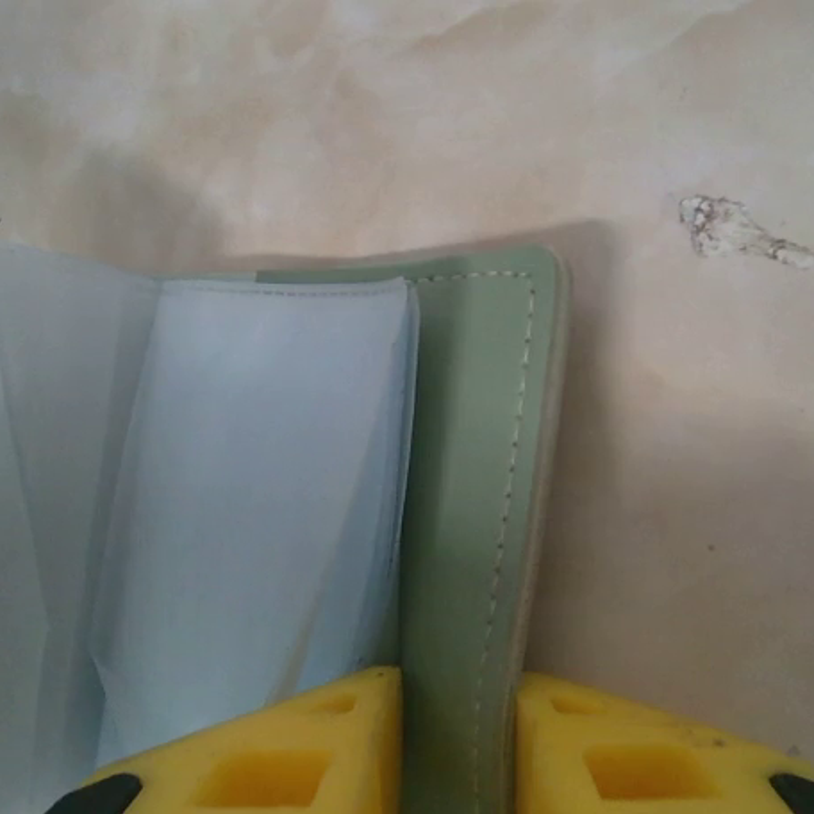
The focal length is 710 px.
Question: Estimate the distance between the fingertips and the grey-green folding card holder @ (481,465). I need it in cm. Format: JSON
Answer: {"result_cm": 3.2}

